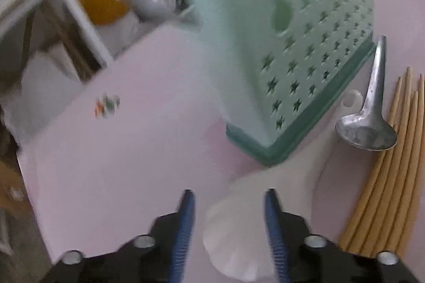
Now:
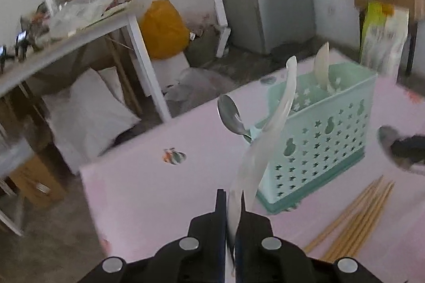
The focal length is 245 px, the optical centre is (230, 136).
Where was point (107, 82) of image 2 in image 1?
[57, 61]
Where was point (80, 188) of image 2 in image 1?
hidden
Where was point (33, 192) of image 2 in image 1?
[10, 202]
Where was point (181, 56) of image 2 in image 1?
[131, 15]
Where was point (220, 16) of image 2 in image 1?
out of view
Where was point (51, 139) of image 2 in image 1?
[11, 137]
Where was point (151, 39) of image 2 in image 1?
[95, 5]
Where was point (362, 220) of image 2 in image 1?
[406, 135]
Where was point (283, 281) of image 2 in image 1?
on the gripper
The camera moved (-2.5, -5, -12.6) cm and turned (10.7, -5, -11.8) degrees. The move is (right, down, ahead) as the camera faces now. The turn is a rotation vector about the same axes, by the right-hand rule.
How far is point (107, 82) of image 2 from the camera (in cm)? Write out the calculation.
Match in image 1: (57, 61)
Lens distortion: too large to triangulate
Depth: about 132.5 cm
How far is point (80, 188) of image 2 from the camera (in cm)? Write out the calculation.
Match in image 1: hidden, so can't triangulate
Depth: about 111.4 cm
